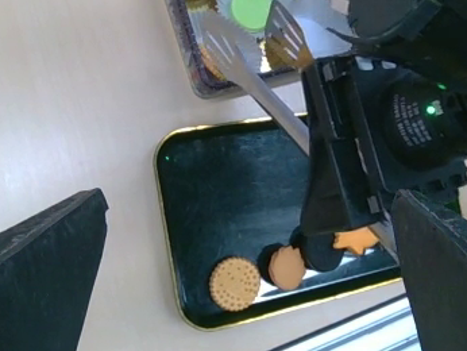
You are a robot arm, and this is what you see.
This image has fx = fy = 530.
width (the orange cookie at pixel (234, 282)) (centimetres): 4.6
